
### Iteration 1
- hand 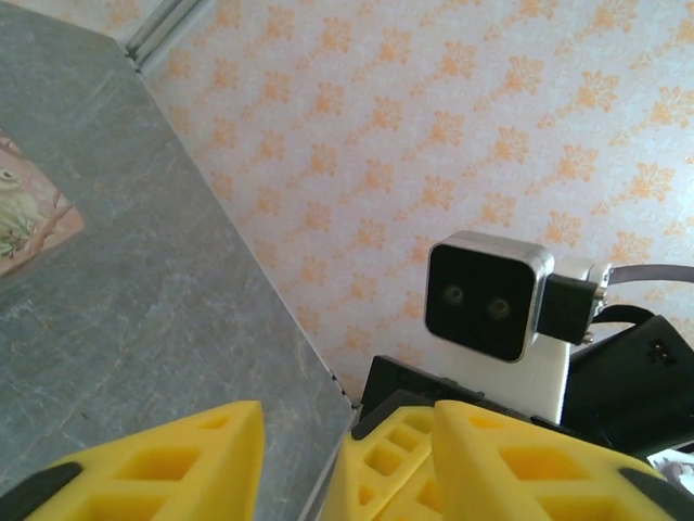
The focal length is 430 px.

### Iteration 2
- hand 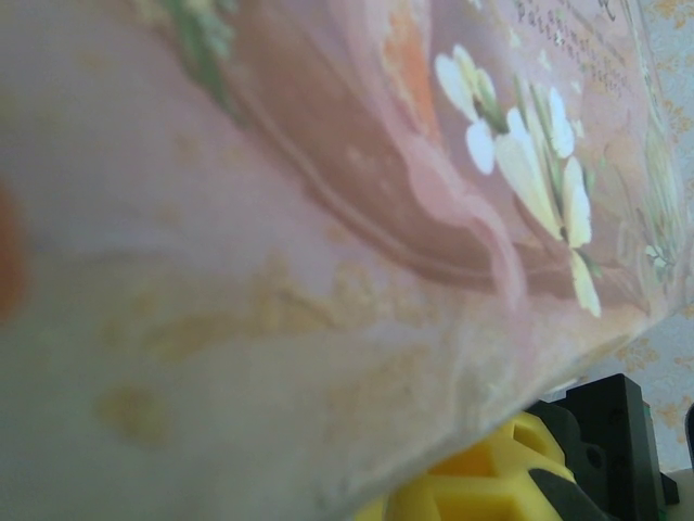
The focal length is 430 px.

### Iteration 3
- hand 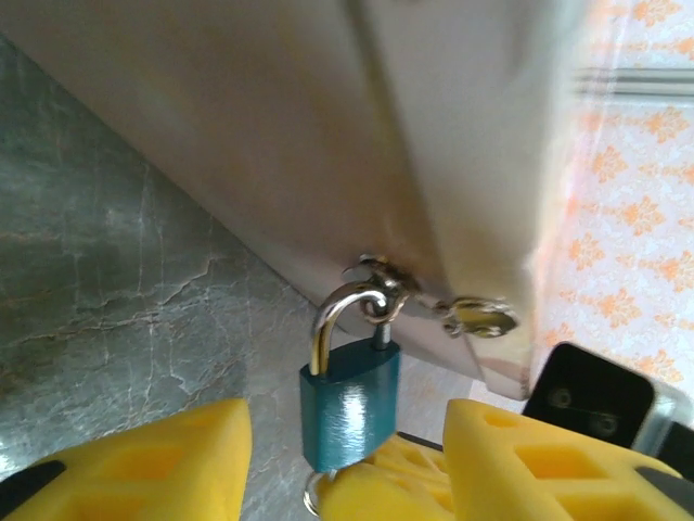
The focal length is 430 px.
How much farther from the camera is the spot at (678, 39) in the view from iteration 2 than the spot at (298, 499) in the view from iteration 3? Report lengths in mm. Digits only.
294
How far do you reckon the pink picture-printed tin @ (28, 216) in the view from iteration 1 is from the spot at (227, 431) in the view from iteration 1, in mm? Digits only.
310
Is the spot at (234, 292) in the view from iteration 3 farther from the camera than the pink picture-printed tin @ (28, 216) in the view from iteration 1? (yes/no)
no
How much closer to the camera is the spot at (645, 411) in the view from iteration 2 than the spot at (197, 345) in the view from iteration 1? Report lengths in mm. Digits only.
335
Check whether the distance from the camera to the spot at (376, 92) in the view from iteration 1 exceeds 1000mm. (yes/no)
no
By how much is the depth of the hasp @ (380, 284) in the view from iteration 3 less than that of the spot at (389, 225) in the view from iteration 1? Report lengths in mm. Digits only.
599
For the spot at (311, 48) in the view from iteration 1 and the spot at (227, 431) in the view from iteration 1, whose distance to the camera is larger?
spot at (311, 48) in the view from iteration 1
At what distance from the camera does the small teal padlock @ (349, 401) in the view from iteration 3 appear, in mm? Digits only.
93
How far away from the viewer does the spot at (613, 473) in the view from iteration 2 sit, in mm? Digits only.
130
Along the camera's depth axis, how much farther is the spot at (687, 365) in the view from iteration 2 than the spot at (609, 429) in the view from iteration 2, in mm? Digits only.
372
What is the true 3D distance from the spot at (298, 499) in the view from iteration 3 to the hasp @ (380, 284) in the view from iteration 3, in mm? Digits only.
167
